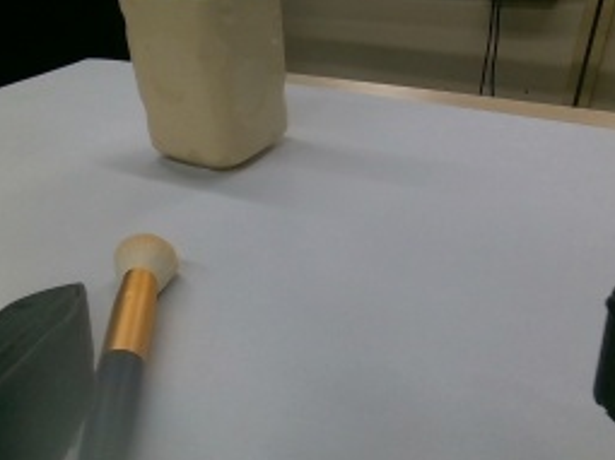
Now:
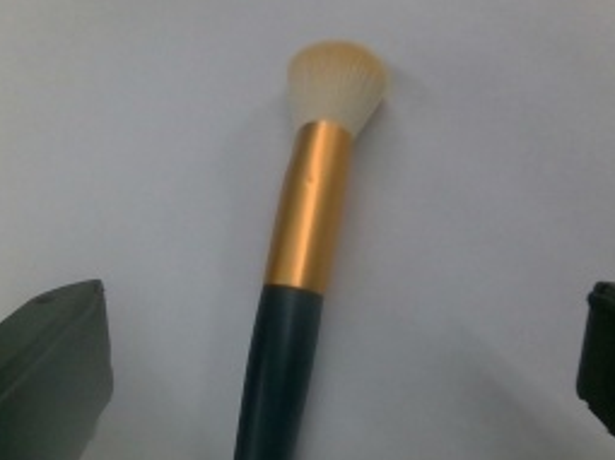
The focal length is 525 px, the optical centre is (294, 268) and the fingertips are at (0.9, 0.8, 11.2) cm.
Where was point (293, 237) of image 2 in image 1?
[125, 321]
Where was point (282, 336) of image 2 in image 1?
[120, 380]
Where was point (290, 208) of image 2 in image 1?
[121, 307]
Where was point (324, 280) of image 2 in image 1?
[147, 357]
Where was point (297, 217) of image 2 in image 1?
[126, 315]
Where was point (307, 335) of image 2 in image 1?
[139, 380]
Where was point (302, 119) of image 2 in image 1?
[125, 273]
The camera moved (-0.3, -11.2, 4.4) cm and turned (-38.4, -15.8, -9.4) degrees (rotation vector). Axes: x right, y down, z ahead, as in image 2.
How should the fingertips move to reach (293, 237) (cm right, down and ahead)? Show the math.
In image 1: (125, 321)
Lens distortion: small
Corrected for the turn = (125, 321) rotated by (38.4, 15.8, 9.4) degrees = (289, -83)
Disparity in y = -83 − 237 = -320 px
Pixels from centre = -83 − 268 = -351 px
Depth = (focal length × move down − pixels from centre × move ahead) / disparity = (525 × (-11.2) − (-351) × 4.4) / (-320) = (-5880 − (-1544.4)) / (-320) = -4335.6 / (-320) = 13.5 cm
Right of the camera = (x − centre x) × depth / focal length = (293 − 294) × 13.5 / 525 = 0.0 cm
Down from the camera = (y − centre y) × depth / focal length = (237 − 268) × 13.5 / 525 = -0.8 cm
From the fingertips = (right, down, depth) − fingertips = (0.0, -0.8, 13.5) − (0.9, 0.8, 11.2) = (-0.9, -1.6, 2.3) cm
Between the fingers? no
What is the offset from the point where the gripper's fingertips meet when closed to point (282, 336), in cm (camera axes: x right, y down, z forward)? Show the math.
In image 1: (120, 380)
Lens distortion: small
Corrected for the turn = (120, 380) rotated by (38.4, 15.8, 9.4) degrees = (280, -10)
Disparity in y = -10 − 336 = -346 px
Pixels from centre = -10 − 268 = -278 px
Depth = (focal length × move down − pixels from centre × move ahead) / disparity = (525 × (-11.2) − (-278) × 4.4) / (-346) = (-5880 − (-1223.2)) / (-346) = -4656.8 / (-346) = 13.5 cm
Right of the camera = (x − centre x) × depth / focal length = (282 − 294) × 13.5 / 525 = -0.3 cm
Down from the camera = (y − centre y) × depth / focal length = (336 − 268) × 13.5 / 525 = 1.7 cm
From the fingertips = (right, down, depth) − fingertips = (-0.3, 1.7, 13.5) − (0.9, 0.8, 11.2) = (-1.2, 0.9, 2.3) cm
Between the fingers? no
